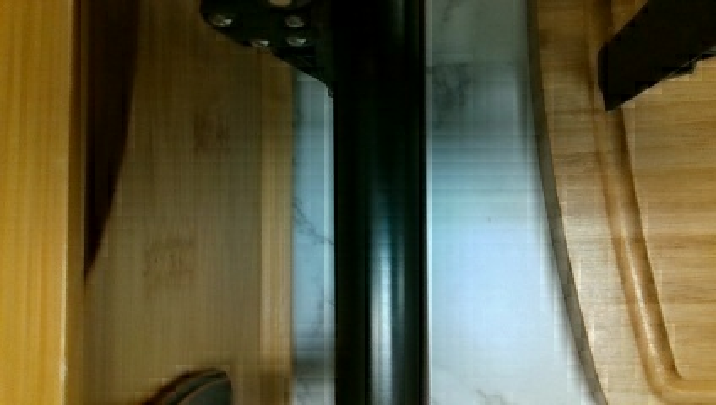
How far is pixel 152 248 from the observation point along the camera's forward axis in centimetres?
11.1

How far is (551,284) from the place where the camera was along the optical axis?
19.4 centimetres

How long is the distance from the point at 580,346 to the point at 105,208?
0.167 metres

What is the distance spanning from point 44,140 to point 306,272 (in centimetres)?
13.4

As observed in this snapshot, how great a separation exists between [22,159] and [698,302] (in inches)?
7.51

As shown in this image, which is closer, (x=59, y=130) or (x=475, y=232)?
(x=59, y=130)

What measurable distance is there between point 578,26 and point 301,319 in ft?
0.484

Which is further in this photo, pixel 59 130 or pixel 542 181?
pixel 542 181

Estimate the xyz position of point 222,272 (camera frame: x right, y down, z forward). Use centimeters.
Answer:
(-4.1, 2.2, 15.0)

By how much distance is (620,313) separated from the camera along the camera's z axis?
0.175m

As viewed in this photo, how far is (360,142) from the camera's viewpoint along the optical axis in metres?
0.113

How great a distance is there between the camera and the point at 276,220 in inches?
7.50

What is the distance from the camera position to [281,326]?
0.625 ft

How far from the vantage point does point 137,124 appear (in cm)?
10.7

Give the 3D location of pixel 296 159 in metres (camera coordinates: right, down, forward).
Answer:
(-0.028, -0.015, 0.208)

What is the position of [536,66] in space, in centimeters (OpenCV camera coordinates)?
(6.2, -4.7, 18.9)

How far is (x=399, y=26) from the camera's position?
0.368 ft

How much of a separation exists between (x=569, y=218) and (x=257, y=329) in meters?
0.114

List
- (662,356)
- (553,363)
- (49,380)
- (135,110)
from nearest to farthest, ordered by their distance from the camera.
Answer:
(49,380) < (135,110) < (662,356) < (553,363)

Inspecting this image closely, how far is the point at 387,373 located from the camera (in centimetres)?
11.1

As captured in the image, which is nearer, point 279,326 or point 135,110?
point 135,110

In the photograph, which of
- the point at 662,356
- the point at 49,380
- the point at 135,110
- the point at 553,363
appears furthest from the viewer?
the point at 553,363

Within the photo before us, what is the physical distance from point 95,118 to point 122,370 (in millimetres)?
47
